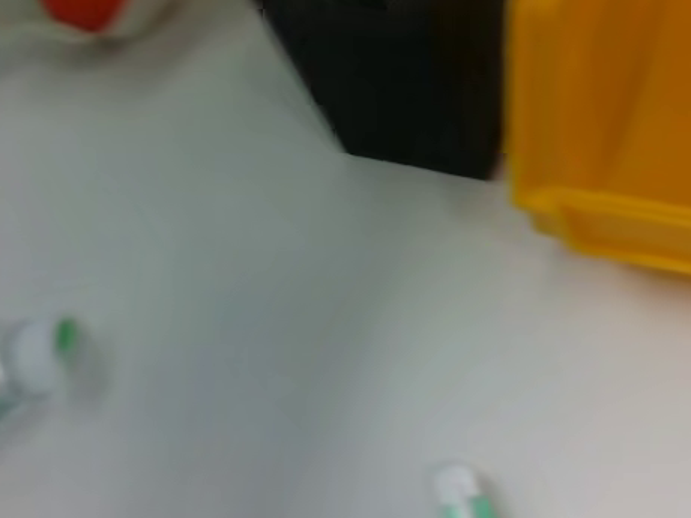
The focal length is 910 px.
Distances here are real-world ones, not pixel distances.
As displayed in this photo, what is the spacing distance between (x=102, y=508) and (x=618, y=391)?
0.677 ft

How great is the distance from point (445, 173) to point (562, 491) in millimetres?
138

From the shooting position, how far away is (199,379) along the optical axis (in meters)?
0.382

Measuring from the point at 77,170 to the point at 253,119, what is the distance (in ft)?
0.320

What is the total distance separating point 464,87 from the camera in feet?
1.067

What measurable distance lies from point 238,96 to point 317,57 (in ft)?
0.390

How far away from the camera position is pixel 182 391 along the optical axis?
1.254ft

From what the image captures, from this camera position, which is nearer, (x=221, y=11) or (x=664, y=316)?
(x=664, y=316)

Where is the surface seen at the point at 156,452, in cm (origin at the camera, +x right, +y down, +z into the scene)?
(-7.7, 7.9, 37.4)

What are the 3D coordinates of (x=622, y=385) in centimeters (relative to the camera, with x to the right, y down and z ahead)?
(9.7, 4.4, 32.4)

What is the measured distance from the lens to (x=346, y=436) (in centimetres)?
35.0

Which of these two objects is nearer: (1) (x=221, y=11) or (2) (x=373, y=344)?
(2) (x=373, y=344)

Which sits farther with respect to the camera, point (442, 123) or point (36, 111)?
point (36, 111)

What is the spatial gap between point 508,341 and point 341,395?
6.8 centimetres

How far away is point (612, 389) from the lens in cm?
32.4

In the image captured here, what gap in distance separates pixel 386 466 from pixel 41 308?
189 millimetres

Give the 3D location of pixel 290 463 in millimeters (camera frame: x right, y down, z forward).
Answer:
(-21, 78, 352)

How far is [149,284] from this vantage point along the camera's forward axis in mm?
412

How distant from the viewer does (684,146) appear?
13.67 inches

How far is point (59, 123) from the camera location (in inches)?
18.82

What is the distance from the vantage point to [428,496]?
0.330 m
